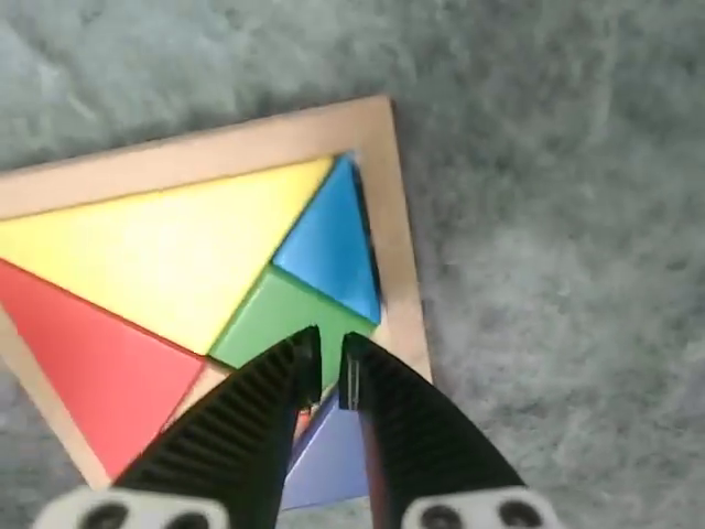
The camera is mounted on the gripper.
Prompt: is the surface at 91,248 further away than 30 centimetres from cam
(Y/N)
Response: N

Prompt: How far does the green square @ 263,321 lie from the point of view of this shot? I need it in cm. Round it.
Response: 14 centimetres

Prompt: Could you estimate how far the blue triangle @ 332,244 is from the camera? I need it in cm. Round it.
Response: 13 centimetres

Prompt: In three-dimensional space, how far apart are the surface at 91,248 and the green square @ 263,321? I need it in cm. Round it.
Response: 5 centimetres

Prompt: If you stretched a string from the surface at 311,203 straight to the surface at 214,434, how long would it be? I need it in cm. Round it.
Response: 6 centimetres

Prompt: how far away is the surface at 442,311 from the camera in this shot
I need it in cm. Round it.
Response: 15 centimetres

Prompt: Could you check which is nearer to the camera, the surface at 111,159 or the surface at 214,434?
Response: the surface at 214,434

